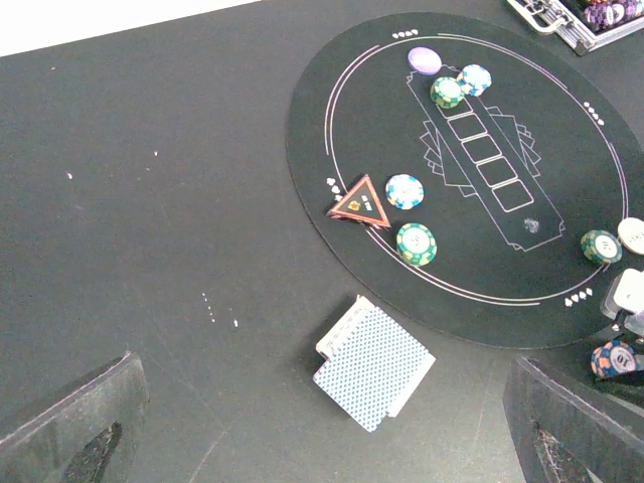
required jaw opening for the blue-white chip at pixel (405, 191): 4.2 cm.
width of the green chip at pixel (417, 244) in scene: 4.2 cm.
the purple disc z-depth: 53.4 cm.
